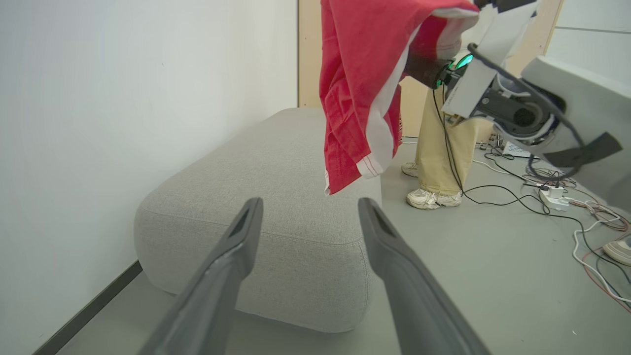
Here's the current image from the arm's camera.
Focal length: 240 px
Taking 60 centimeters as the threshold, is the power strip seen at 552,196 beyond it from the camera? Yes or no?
Yes.
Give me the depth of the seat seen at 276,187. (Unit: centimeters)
54
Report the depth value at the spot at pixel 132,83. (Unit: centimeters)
65
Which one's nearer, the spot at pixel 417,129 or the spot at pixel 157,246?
spot at pixel 157,246
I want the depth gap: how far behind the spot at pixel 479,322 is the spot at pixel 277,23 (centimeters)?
74
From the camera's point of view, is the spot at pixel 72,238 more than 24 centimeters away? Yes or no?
Yes.
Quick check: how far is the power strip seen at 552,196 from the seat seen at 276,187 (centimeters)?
141
